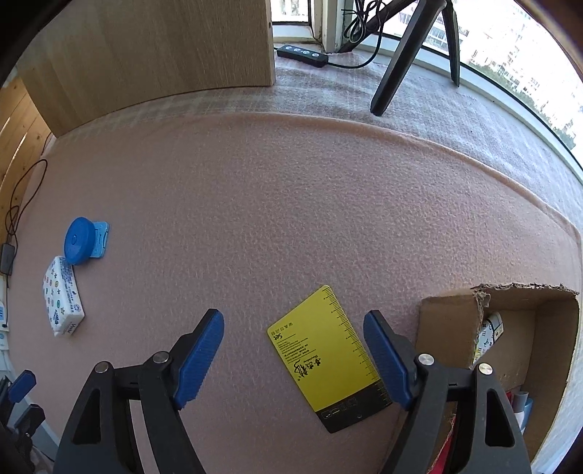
Quick one: the spot at pixel x=214, y=101 or the spot at pixel x=251, y=165, which is farther out from the camera?
Answer:
The spot at pixel x=214, y=101.
At what distance from the camera does the spot at pixel x=307, y=164 appear?
Answer:
Around 16.3 centimetres.
Assess if the spot at pixel x=376, y=395 is at a larger distance from the camera than the spot at pixel x=410, y=140.
Answer:
No.
Camera distance of the spot at pixel x=399, y=82?
Answer:
Around 14.6 centimetres.
